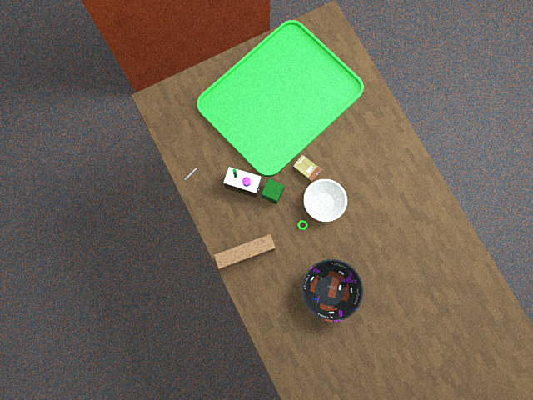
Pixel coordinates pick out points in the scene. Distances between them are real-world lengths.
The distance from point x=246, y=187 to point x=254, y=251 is 136mm.
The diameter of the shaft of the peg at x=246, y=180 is 18mm.
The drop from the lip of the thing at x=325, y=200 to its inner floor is 31mm.
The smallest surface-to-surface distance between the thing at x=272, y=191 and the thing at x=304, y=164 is 49mm.
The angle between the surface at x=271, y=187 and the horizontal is 0°.
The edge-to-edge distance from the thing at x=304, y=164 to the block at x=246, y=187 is 76mm.
